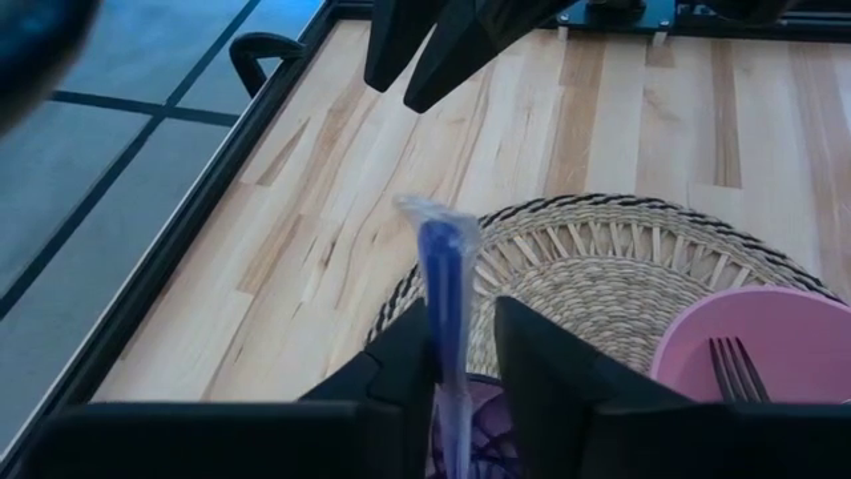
* **end effector advance needed to reach the black fork @ x=731, y=366 (cm):** 13.7
* **up/down move to align with the black fork @ x=731, y=366 (tool frame) (cm; positive means up):** -11.4
* **side offset from the gripper to the black fork @ x=731, y=366 (cm; positive means left):** -18.7
